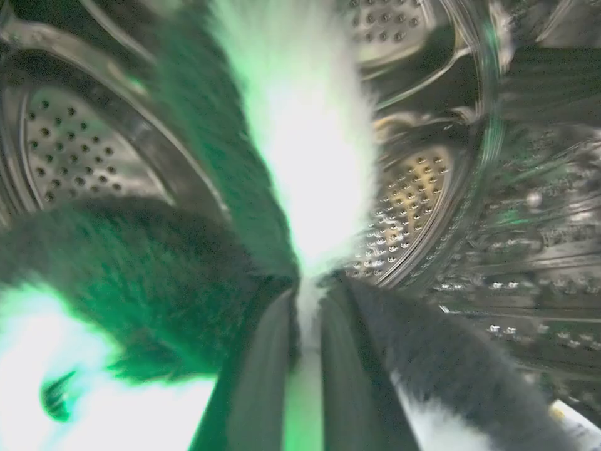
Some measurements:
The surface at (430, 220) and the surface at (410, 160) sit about 8.4 centimetres from each other.
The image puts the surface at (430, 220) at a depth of 39.7 centimetres.
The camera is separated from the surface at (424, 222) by 40.2 centimetres.
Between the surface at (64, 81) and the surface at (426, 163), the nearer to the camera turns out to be the surface at (64, 81).
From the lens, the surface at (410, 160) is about 37.4 centimetres away.
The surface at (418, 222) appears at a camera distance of 40.5 centimetres.
